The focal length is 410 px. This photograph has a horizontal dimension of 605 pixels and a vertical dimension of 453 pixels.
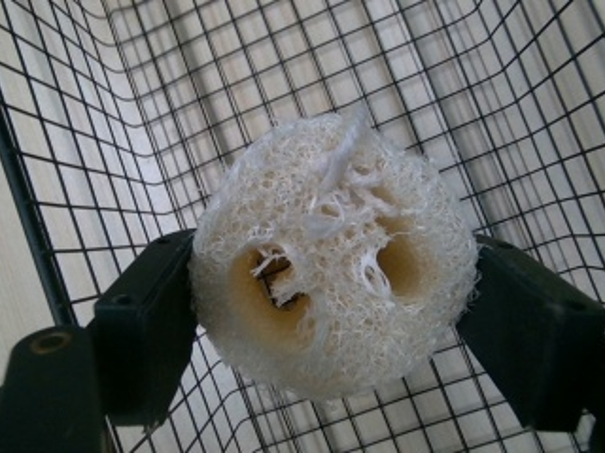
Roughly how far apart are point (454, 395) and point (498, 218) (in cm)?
7.2

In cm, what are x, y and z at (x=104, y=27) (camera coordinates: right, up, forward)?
(-8.8, 8.9, 17.8)

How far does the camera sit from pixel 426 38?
16.4 centimetres

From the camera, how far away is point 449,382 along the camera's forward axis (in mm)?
164

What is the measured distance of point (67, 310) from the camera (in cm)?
9.4

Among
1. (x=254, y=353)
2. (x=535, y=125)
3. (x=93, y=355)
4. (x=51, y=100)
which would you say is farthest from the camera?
(x=51, y=100)

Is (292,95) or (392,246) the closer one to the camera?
(392,246)

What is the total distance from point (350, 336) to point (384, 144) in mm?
38

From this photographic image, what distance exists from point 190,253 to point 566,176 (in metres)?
0.146

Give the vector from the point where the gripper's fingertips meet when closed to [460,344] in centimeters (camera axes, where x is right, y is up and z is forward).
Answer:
(5.7, -4.0, 5.1)

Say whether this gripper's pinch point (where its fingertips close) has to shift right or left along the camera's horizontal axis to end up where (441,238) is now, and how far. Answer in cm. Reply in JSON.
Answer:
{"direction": "right", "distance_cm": 2.3}

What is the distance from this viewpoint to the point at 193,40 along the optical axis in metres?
0.174

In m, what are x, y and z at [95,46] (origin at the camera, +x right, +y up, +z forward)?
(-0.092, 0.080, 0.178)

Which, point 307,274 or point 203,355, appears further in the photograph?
point 203,355

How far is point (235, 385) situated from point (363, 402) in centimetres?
5.3

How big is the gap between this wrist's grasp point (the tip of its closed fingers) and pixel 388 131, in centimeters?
7.5

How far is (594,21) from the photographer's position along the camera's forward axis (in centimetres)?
15.9

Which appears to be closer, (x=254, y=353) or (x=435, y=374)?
(x=254, y=353)

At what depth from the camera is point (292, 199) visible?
78 mm

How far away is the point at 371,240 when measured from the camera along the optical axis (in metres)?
0.079

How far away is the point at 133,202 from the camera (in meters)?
0.177

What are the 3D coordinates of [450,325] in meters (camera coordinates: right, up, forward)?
(0.031, -0.021, 0.088)

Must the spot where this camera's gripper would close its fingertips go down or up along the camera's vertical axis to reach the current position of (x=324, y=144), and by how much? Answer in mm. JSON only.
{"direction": "up", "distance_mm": 22}

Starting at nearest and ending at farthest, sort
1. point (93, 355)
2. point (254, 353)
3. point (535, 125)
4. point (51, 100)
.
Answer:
1. point (93, 355)
2. point (254, 353)
3. point (535, 125)
4. point (51, 100)

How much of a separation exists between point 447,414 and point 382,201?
12.2 cm

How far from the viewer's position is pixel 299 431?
16.9 centimetres

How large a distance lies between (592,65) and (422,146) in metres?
0.069
